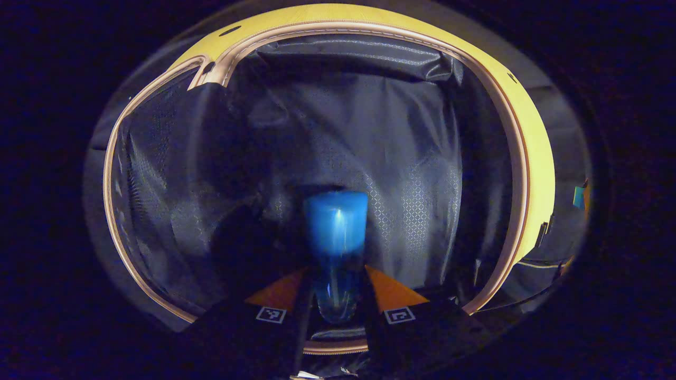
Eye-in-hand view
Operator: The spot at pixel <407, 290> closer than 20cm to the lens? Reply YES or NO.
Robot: YES
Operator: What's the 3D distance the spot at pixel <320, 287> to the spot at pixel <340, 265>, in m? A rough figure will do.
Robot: 0.03m
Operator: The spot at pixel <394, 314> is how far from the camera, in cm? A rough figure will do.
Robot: 6cm
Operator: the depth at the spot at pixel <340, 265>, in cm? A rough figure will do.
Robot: 11cm
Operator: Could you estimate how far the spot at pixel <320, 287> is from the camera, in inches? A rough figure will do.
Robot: 4in
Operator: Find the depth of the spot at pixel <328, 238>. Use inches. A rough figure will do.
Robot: 4in
